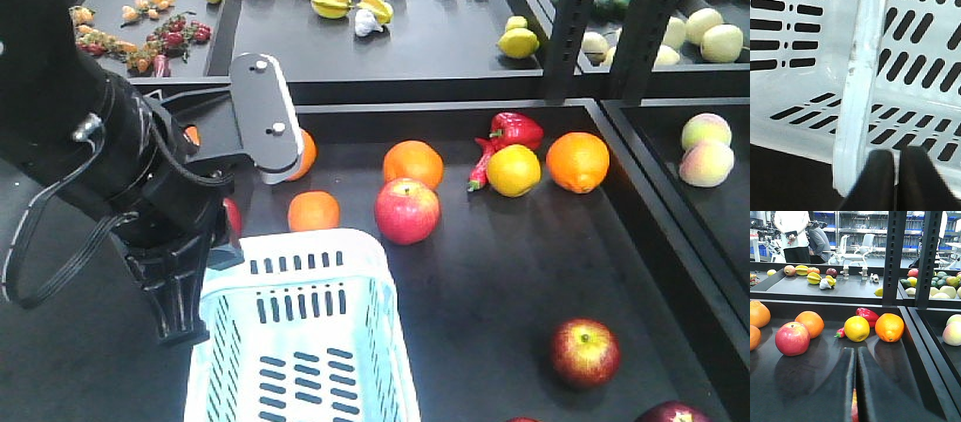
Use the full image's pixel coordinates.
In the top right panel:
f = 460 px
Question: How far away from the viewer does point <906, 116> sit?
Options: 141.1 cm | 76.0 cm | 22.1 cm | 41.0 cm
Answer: 41.0 cm

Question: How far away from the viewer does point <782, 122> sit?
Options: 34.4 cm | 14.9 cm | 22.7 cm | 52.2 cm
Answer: 34.4 cm

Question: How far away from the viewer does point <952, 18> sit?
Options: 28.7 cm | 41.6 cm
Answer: 41.6 cm

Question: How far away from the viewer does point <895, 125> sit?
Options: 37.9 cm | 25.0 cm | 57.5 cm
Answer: 37.9 cm

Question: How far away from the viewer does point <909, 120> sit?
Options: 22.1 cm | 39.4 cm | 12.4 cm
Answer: 39.4 cm

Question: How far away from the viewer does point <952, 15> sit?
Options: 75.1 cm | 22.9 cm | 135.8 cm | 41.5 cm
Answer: 41.5 cm

